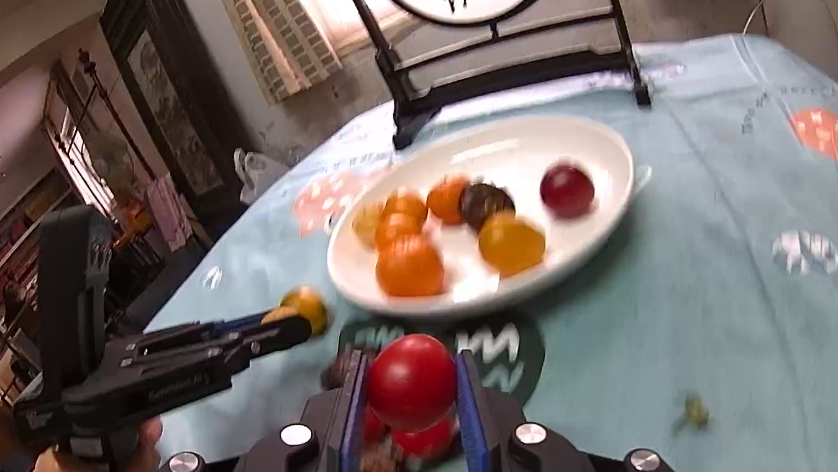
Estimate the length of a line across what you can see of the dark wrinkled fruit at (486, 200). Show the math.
Actual size ~ 3.7 cm
Endpoints: (461, 215), (505, 190)
Size in pixels = sqrt((505 - 461)**2 + (215 - 190)**2) = 51 px
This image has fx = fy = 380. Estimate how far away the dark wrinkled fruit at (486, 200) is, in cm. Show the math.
Depth = focal length * actual size / size in pixels = 380 * 3.7 / 51 = 27.6 cm
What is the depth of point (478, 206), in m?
0.270
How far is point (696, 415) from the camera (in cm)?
12.6
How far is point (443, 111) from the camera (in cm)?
60.2
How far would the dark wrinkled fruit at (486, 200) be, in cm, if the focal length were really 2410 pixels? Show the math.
Depth = focal length * actual size / size in pixels = 2410 * 3.7 / 51 = 174.8 cm
